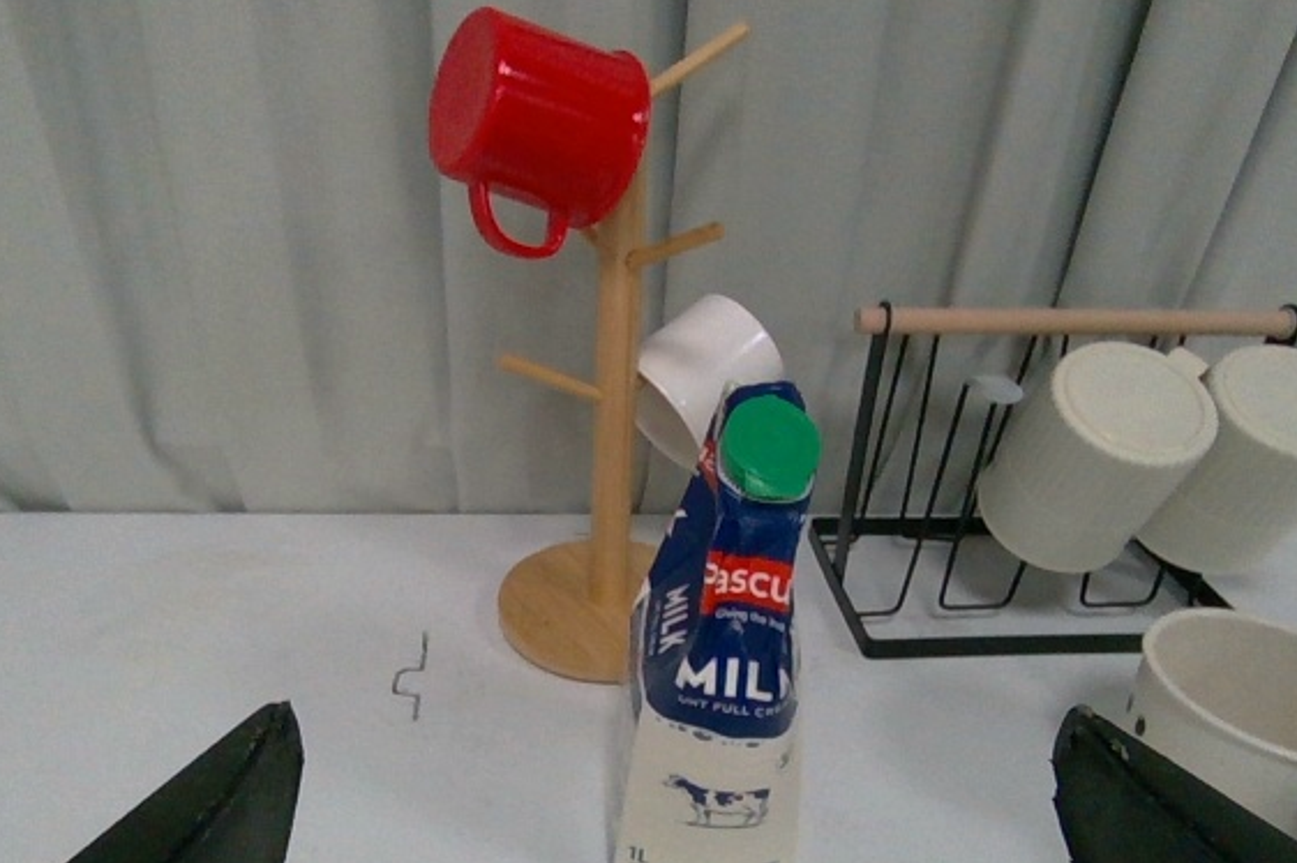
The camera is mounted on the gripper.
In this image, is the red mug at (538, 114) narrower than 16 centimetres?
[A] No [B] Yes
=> B
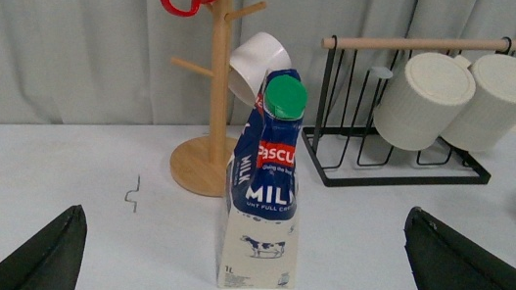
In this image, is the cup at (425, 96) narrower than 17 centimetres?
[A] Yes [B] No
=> A
